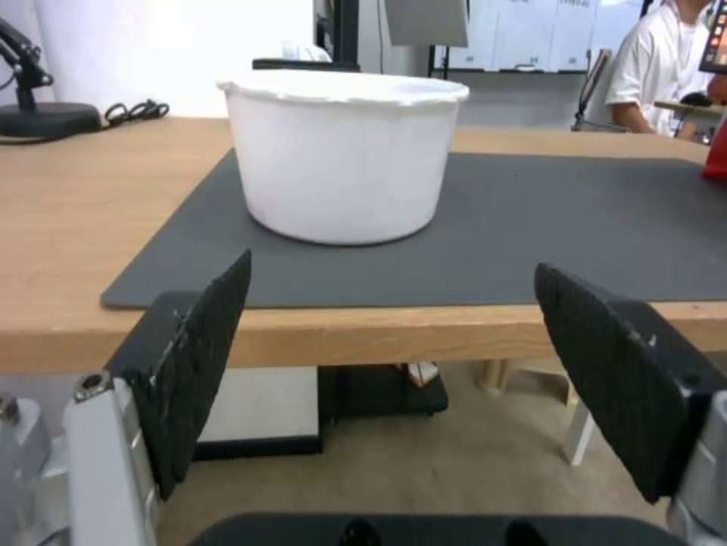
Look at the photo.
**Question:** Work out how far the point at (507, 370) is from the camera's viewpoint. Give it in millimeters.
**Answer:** 1389 millimeters

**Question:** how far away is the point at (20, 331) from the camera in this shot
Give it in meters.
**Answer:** 0.231 meters

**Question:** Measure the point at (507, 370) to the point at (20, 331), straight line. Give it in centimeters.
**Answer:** 140.9 centimeters

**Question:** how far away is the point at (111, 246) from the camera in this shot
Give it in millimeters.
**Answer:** 312 millimeters

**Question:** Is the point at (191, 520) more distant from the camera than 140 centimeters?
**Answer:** nope

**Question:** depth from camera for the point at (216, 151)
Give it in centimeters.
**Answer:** 57.4 centimeters

